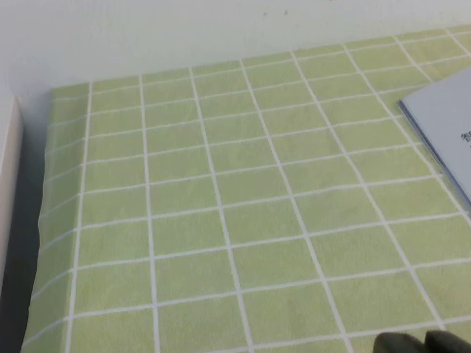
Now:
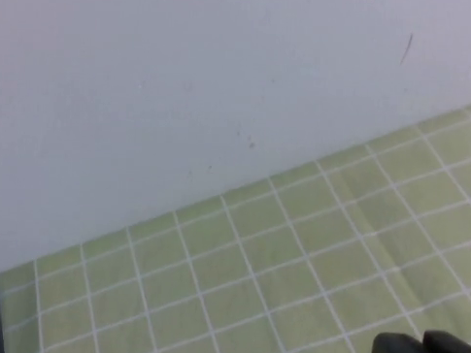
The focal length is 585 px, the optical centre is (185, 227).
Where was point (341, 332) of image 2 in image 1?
[407, 144]
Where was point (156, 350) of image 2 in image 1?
[205, 148]
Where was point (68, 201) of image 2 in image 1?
[140, 12]
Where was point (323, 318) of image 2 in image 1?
[389, 135]
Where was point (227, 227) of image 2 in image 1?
[294, 72]
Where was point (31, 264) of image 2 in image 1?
[86, 85]
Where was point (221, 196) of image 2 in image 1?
[291, 53]
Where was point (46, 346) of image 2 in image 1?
[89, 138]
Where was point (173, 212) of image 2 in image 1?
[239, 61]
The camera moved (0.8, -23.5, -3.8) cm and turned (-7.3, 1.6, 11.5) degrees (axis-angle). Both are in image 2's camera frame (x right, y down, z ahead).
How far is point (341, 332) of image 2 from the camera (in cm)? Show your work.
Same point in image 1: (407, 144)
Lens distortion: small
Corrected for the turn = (407, 144) rotated by (7.3, -1.6, -11.5) degrees = (366, 25)
Disparity in y = 25 - 332 = -307 px
Pixels from centre = 25 - 227 = -202 px
Depth = (focal length · move down - pixels from centre · move ahead) / disparity = (585 · (-23.5) - (-202) · (-3.8)) / (-307) = (-13747.5 - 767.6) / (-307) = -14515.1 / (-307) = 47.3 cm
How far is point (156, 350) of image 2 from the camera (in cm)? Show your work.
Same point in image 1: (205, 148)
Lens distortion: small
Corrected for the turn = (205, 148) rotated by (7.3, -1.6, -11.5) degrees = (165, 70)
Disparity in y = 70 - 350 = -280 px
Pixels from centre = 70 - 227 = -157 px
Depth = (focal length · move down - pixels from centre · move ahead) / disparity = (585 · (-23.5) - (-157) · (-3.8)) / (-280) = (-13747.5 - 596.6) / (-280) = -14344.1 / (-280) = 51.2 cm
